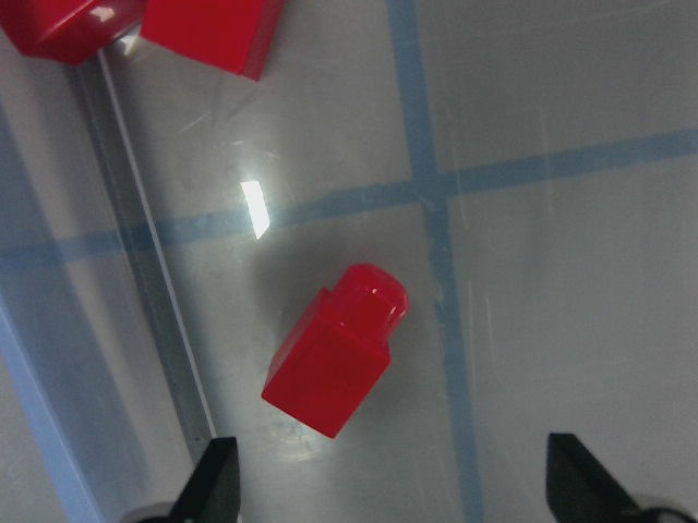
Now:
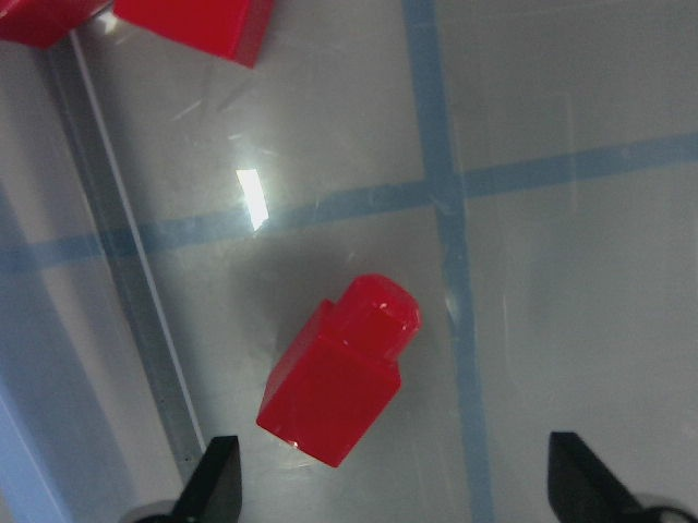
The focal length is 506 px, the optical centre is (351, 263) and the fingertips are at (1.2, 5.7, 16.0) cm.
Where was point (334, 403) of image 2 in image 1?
[330, 378]
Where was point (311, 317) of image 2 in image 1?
[310, 304]
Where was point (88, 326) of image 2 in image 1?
[109, 313]
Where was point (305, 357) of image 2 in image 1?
[305, 338]
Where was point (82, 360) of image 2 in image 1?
[103, 344]
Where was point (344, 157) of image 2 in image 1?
[338, 159]
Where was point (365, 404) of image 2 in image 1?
[358, 379]
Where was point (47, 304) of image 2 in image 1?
[71, 294]
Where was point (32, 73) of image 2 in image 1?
[64, 86]
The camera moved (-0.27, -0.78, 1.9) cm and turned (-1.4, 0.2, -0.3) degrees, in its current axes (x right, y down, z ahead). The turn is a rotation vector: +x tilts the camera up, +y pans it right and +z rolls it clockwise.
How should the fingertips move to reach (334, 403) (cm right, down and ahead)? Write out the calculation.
Same point in image 1: (330, 378)
Lens distortion: small
With the camera's turn undone = (330, 378) rotated by (1.4, -0.2, 0.3) degrees = (328, 365)
Parallax in y = 365 − 403 = -38 px
Pixels from centre = 365 − 263 = 102 px
Depth = (focal length × move down − pixels from centre × move ahead) ÷ parallax = (506 × (-0.78) − 102 × 1.9) ÷ (-38) = (-394.68 − 193.8) ÷ (-38) = -588.48 ÷ (-38) = 15.5 cm
Right of the camera = (x − centre x) × depth ÷ focal length = (334 − 351) × 15.5 ÷ 506 = -0.5 cm
Down from the camera = (y − centre y) × depth ÷ focal length = (403 − 263) × 15.5 ÷ 506 = 4.3 cm
From the fingertips = (right, down, depth) − fingertips = (-0.5, 4.3, 15.5) − (1.2, 5.7, 16.0) = (-1.7, -1.4, -0.5) cm
Is that point where the fingertips would close? maybe
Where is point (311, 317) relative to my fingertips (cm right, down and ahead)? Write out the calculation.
Same point in image 1: (310, 304)
Lens distortion: small
With the camera's turn undone = (310, 304) rotated by (1.4, -0.2, 0.3) degrees = (308, 291)
Parallax in y = 291 − 317 = -26 px
Pixels from centre = 291 − 263 = 28 px
Depth = (focal length × move down − pixels from centre × move ahead) ÷ parallax = (506 × (-0.78) − 28 × 1.9) ÷ (-26) = (-394.68 − 53.2) ÷ (-26) = -447.88 ÷ (-26) = 17.2 cm
Right of the camera = (x − centre x) × depth ÷ focal length = (311 − 351) × 17.2 ÷ 506 = -1.4 cm
Down from the camera = (y − centre y) × depth ÷ focal length = (317 − 263) × 17.2 ÷ 506 = 1.8 cm
From the fingertips = (right, down, depth) − fingertips = (-1.4, 1.8, 17.2) − (1.2, 5.7, 16.0) = (-2.6, -3.9, 1.2) cm
Is that point where the fingertips would close? no
